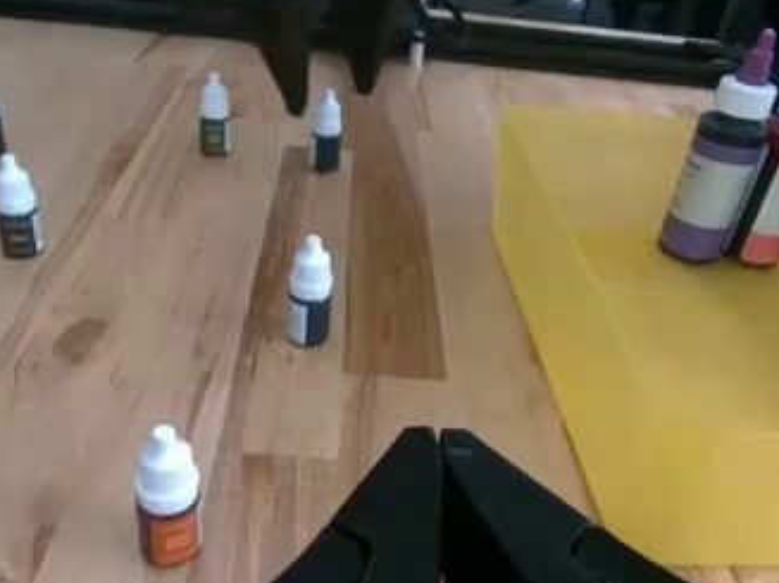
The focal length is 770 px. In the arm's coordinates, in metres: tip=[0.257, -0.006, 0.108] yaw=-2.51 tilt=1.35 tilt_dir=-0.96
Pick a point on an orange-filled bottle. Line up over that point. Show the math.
Orange-filled bottle: at (170, 474)
Spot straight below the gripper: below the picture
Gap right in the picture ≈ -0.057 m
Gap up in the picture ≈ 0.083 m
Picture right, in the arm's axes = (cos(yaw), sin(yaw)) = (cos(-2.51), sin(-2.51)) = (-0.807, -0.590)
Picture up, in the arm's axes = (-sin(yaw), cos(yaw)) = (0.590, -0.807)
Move = gap right * picture right + gap up * picture up = -0.057 * (-0.807, -0.590) + 0.083 * (0.590, -0.807) = (0.095, -0.033) m
Goal = tip + move = (0.257, -0.006) + (0.095, -0.033) = (0.352, -0.039) m
Length of the move = sqrt(0.095^2 + (-0.033)^2) = 0.101 m
Lined up before moving (within 0.02 m)? 0.101 >= 0.02, so no
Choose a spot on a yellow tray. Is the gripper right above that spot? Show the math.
Yellow tray: at (773, 393)
Spot straight below the gripper: below the picture
Gap right in the picture ≈ 0.187 m
Gap up in the picture ≈ 0.186 m
Picture right, in the arm's axes = (cos(yaw), sin(yaw)) = (cos(-2.51), sin(-2.51)) = (-0.807, -0.590)
Picture up, in the arm's axes = (-sin(yaw), cos(yaw)) = (0.590, -0.807)
Move = gap right * picture right + gap up * picture up = 0.187 * (-0.807, -0.590) + 0.186 * (0.590, -0.807) = (-0.041, -0.260) m
Goal = tip + move = (0.257, -0.006) + (-0.041, -0.260) = (0.216, -0.266) m
Length of the move = sqrt((-0.041)^2 + (-0.260)^2) = 0.263 m
Lined up (within 0.02 m)? 0.263 >= 0.02, so no
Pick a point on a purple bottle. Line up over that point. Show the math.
Purple bottle: at (725, 155)
Spot straight below the gripper: below the picture
Gap right in the picture ≈ 0.189 m
Gap up in the picture ≈ 0.300 m
Picture right, in the arm's axes = (cos(yaw), sin(yaw)) = (cos(-2.51), sin(-2.51)) = (-0.807, -0.590)
Picture up, in the arm's axes = (-sin(yaw), cos(yaw)) = (0.590, -0.807)
Move = gap right * picture right + gap up * picture up = 0.189 * (-0.807, -0.590) + 0.300 * (0.590, -0.807) = (0.024, -0.354) m
Goal = tip + move = (0.257, -0.006) + (0.024, -0.354) = (0.281, -0.360) m
Length of the move = sqrt(0.024^2 + (-0.354)^2) = 0.355 m
Lined up before moving (within 0.02 m)? 0.355 >= 0.02, so no
